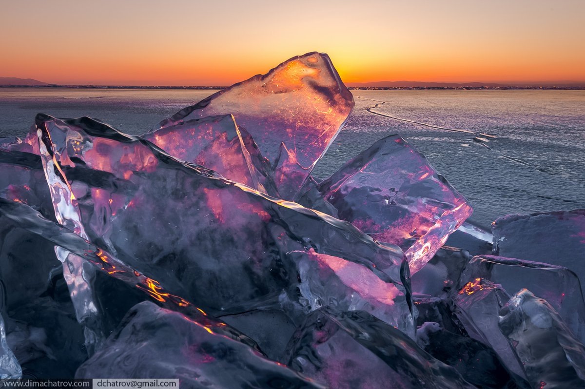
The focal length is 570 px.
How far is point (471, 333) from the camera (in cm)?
141.1
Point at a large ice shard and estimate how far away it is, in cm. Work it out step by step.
Location: (204, 223)
Endpoints: (48, 165), (408, 305)
Size in the image = √((408 - 48)² + (305 - 165)²) = 386 px
True size ≈ 93.0 cm
Distance from the camera = focal length × true size / size in the image = 570 × 93.0 / 386 = 137.3 cm
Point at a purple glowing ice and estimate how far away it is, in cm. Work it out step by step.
Location: (284, 114)
Endpoints: (154, 128), (351, 110)
Size in the image = √((351 - 154)² + (128 - 110)²) = 198 px
True size ≈ 71.5 cm
Distance from the camera = focal length × true size / size in the image = 570 × 71.5 / 198 = 205.8 cm
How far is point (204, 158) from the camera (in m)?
1.71
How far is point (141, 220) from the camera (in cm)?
136.8
